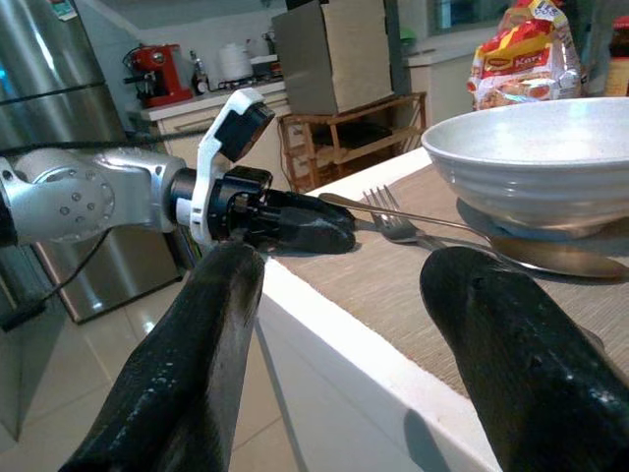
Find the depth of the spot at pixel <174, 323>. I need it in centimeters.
6.6 centimeters
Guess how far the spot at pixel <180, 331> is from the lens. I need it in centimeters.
6.4 centimeters
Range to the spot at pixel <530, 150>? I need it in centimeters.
30.9 centimeters
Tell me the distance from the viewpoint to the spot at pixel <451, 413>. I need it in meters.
0.149 meters
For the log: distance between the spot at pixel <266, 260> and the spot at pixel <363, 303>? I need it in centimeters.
9.2 centimeters
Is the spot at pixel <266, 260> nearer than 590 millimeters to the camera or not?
yes
